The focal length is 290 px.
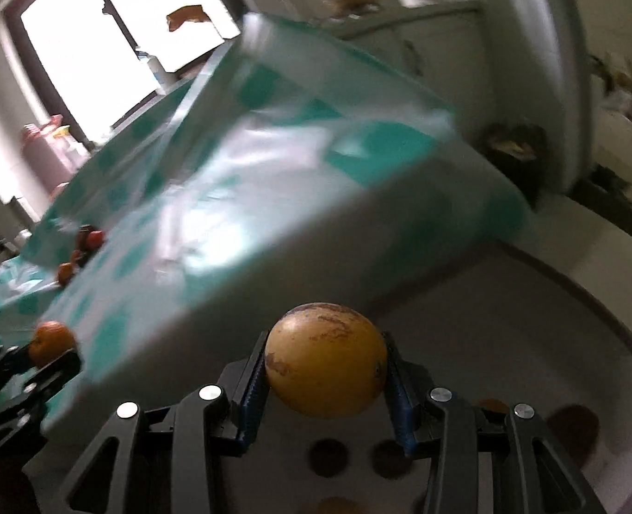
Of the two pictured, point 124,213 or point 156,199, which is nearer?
point 156,199

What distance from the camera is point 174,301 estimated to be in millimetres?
155

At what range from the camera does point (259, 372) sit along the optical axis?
9.3cm

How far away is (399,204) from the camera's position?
0.489ft

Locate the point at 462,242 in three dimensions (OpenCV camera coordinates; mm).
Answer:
(123, -13, 218)

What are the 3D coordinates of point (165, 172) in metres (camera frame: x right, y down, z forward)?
(-0.236, -0.133, 0.391)

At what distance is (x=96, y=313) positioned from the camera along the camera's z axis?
0.209 metres

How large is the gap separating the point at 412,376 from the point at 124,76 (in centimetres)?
154.9

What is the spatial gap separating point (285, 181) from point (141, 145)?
50.2 cm

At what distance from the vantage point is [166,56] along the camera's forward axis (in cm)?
89.9

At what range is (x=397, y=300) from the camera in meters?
0.246

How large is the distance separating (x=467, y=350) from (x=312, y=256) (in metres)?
0.191

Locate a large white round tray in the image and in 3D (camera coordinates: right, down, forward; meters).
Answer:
[532, 332], at (0.208, 0.070, 0.209)

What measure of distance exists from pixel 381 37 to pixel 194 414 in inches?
35.81

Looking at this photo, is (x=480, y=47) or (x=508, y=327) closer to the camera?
(x=508, y=327)

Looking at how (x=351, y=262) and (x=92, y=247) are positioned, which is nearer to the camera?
(x=351, y=262)

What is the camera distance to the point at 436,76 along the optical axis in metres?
0.750

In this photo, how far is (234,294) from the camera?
0.145 meters
